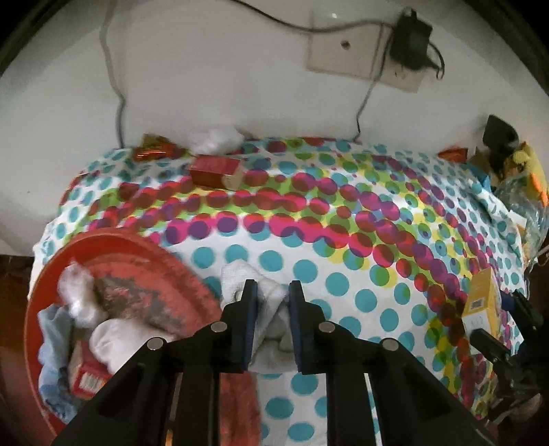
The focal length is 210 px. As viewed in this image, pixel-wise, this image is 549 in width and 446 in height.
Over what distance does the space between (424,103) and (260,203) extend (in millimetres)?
306

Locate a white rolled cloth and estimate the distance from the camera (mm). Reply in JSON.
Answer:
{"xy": [261, 292], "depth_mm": 124}

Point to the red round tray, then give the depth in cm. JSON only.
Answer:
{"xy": [138, 253], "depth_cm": 19.3}

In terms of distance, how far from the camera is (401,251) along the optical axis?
215 mm

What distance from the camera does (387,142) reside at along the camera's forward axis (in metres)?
0.301

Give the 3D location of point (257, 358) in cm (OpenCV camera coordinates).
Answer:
(-0.9, 7.0, 10.3)

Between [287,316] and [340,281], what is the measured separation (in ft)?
0.327

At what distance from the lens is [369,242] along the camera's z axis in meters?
0.220

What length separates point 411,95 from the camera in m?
0.214

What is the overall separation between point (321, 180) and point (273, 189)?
0.210 ft

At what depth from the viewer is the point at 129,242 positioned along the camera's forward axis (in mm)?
177

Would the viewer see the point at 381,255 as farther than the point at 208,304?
Yes

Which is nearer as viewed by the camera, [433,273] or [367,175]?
[433,273]

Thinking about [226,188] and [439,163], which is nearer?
[226,188]

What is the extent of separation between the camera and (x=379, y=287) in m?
0.195

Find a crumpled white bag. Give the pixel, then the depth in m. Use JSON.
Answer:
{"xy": [215, 141], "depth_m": 0.248}

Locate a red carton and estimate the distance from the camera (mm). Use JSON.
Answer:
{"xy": [215, 170], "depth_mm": 226}

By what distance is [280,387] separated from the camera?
5.88 inches

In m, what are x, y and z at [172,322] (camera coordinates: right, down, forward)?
(-0.097, 0.085, 0.172)

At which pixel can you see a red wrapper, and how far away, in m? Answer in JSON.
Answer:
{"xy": [155, 150], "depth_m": 0.265}

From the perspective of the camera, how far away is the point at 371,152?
0.292 m

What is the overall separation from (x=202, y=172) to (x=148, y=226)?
9.2 cm
